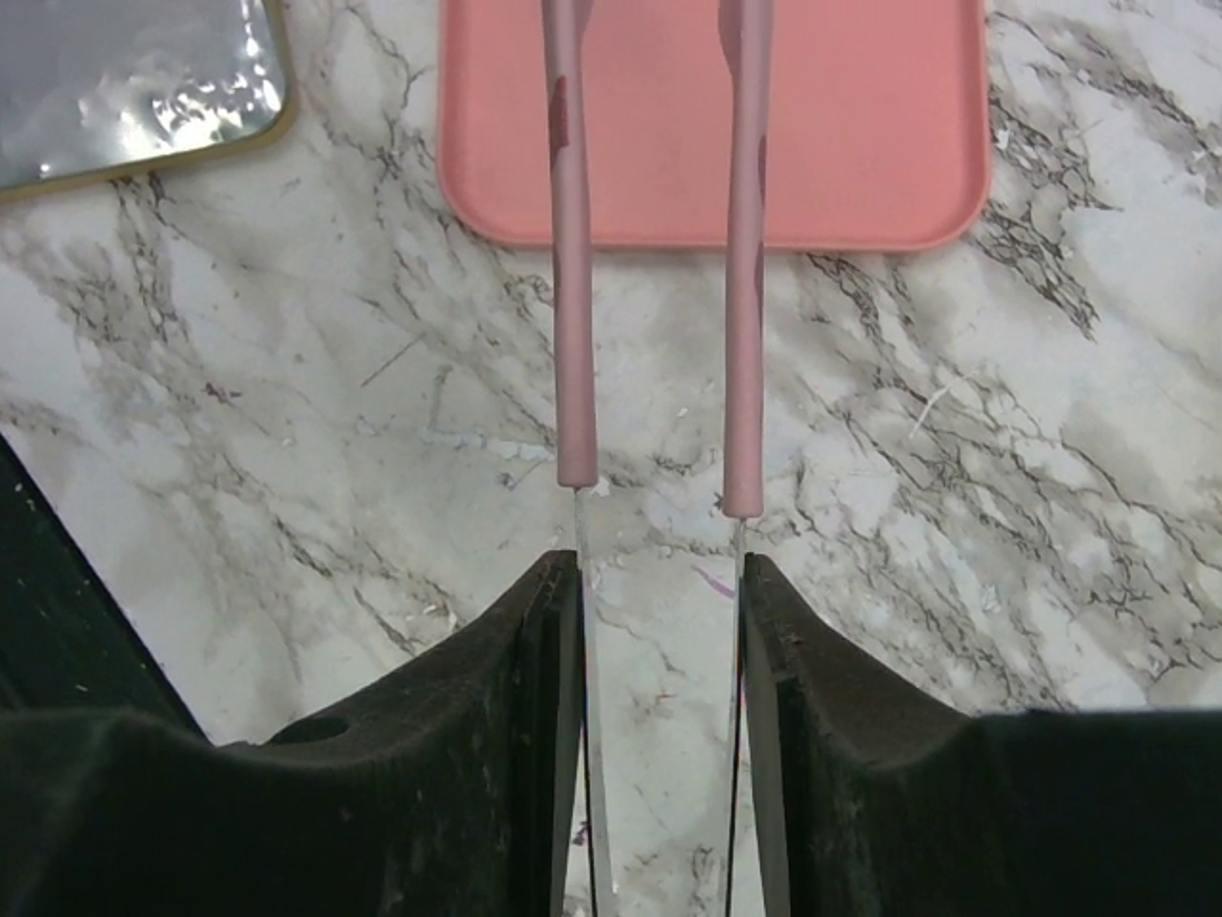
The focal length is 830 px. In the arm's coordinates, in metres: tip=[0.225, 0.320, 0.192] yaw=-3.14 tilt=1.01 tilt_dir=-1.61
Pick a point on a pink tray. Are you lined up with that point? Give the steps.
Pink tray: pixel (881, 134)
Spot straight below the gripper: (654, 573)
Offset right in the picture ≈ 0.094 m
Offset up in the picture ≈ 0.180 m
Picture right, in the arm's axes = (cos(yaw), sin(yaw)) = (cos(-3.14), sin(-3.14)) = (-1.000, -0.002)
Picture up, in the arm's axes = (-sin(yaw), cos(yaw)) = (0.002, -1.000)
Move = offset right * picture right + offset up * picture up = 0.094 * (-1.000, -0.002) + 0.180 * (0.002, -1.000) = (-0.094, -0.180) m
Goal = tip + move = (0.225, 0.320) + (-0.094, -0.180) = (0.131, 0.140) m
Distance to move = sqrt((-0.094)^2 + (-0.180)^2) = 0.203 m
Lined up (within 0.02 m)? 0.203 >= 0.02, so no
